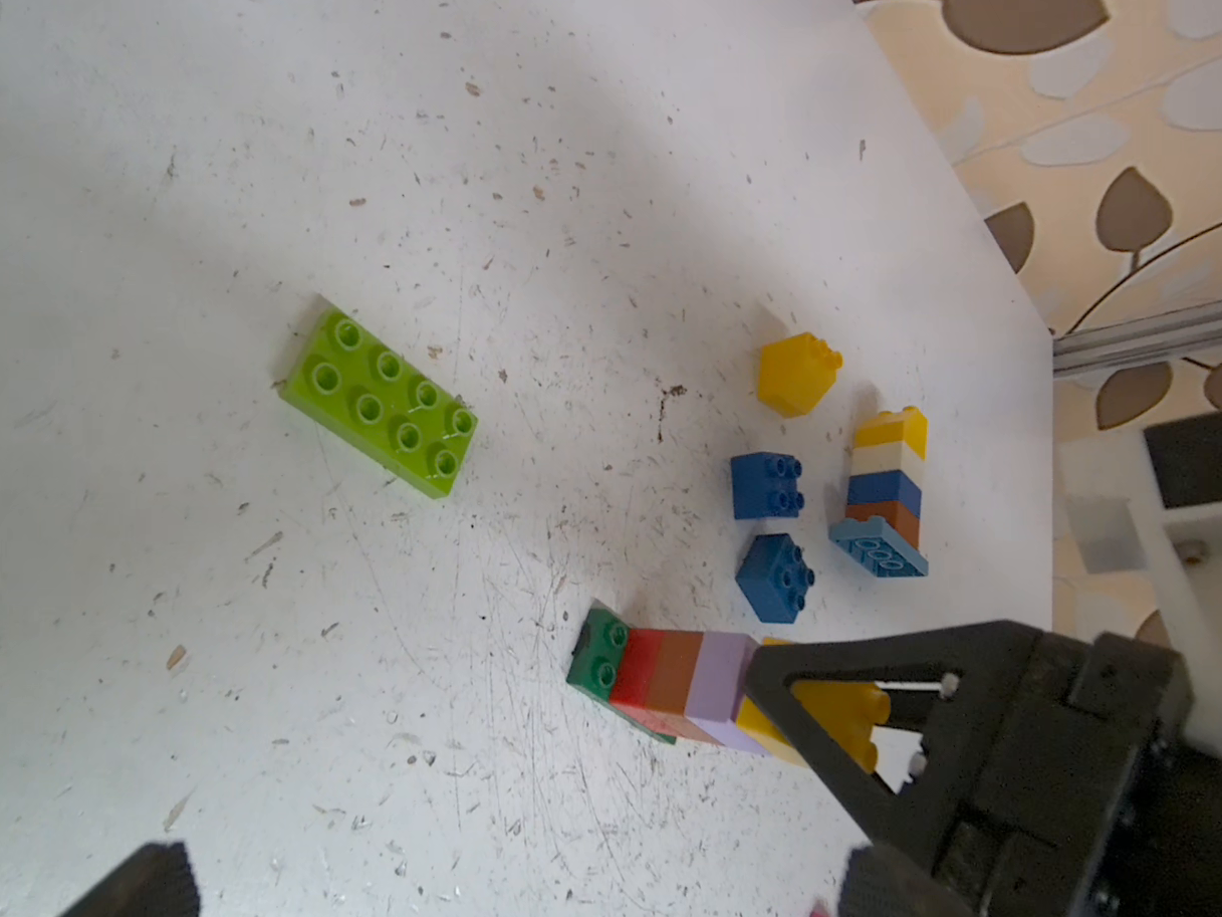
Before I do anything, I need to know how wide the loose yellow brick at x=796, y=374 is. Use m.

About 0.042 m

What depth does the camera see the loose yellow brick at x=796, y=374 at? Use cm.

About 36.5 cm

